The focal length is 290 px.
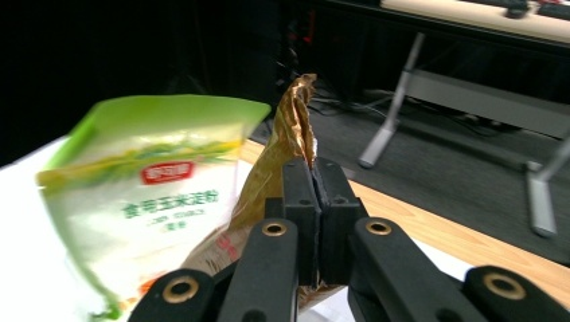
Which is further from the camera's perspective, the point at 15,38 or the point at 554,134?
the point at 554,134

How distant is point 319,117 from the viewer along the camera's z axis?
1.789 metres

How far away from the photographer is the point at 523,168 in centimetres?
154.9

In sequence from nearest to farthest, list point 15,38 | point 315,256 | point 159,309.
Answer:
point 159,309, point 315,256, point 15,38

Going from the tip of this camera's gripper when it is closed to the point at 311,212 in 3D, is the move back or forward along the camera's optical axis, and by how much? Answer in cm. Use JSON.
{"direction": "back", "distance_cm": 3.5}

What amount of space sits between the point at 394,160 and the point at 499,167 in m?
0.569

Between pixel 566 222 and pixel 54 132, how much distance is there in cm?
217.5

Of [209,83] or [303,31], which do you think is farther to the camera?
[303,31]

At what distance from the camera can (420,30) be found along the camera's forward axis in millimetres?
863

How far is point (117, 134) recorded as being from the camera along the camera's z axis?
179 millimetres

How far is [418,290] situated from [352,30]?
5.548 ft

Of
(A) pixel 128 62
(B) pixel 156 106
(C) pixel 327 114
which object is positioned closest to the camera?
(B) pixel 156 106

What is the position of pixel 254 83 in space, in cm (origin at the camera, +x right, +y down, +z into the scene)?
(-16.1, -42.1, 159.5)

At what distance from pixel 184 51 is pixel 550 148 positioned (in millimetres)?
2100

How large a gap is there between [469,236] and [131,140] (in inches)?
16.53

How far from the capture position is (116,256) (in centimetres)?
21.7

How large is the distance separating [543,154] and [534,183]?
360 mm

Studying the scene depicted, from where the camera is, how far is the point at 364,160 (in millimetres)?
1457

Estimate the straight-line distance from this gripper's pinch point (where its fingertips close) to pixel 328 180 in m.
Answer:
0.021

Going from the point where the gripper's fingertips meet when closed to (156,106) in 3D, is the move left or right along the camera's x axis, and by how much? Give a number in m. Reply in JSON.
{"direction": "left", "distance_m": 0.091}

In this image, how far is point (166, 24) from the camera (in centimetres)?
126.8

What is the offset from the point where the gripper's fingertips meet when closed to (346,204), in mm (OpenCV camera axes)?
(8, 5, -33)

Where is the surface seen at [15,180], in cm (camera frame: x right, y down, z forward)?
(-35.8, 2.6, 38.7)

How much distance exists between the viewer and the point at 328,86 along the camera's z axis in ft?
6.408

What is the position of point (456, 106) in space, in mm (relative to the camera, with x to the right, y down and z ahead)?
(886, -280, 1497)

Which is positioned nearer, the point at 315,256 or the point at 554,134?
the point at 315,256

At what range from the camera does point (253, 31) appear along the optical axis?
4.640ft
